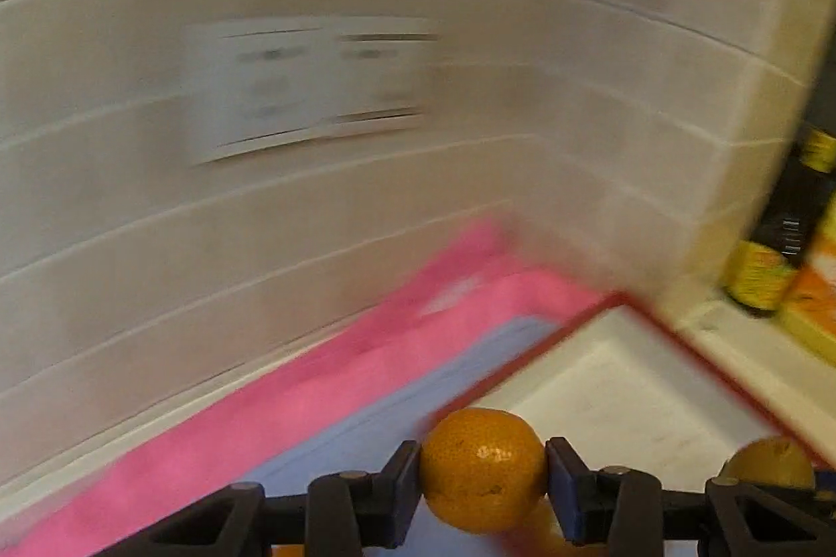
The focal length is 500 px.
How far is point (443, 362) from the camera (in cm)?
45.2
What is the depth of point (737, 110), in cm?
32.6
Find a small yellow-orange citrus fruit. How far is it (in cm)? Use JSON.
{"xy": [481, 459], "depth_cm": 12.5}
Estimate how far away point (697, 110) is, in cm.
35.0
